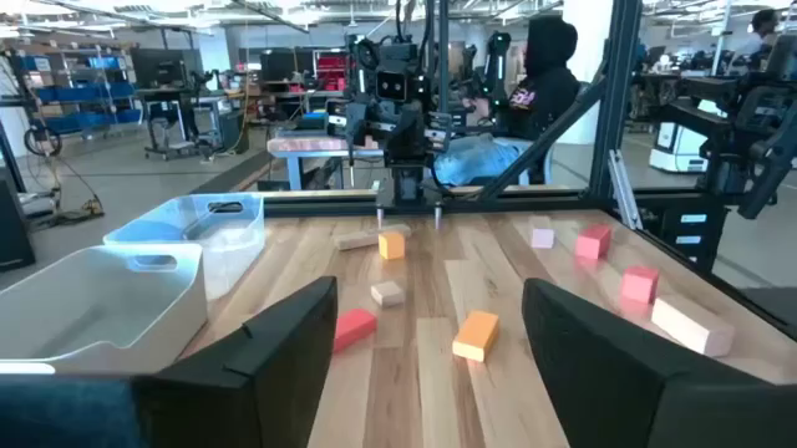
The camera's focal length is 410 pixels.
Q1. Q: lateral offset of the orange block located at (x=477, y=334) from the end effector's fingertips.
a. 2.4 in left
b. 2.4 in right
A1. b.

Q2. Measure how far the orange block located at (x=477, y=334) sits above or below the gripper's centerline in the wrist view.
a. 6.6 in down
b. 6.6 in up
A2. a.

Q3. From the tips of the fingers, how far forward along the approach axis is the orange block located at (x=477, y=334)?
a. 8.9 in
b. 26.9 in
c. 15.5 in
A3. a.

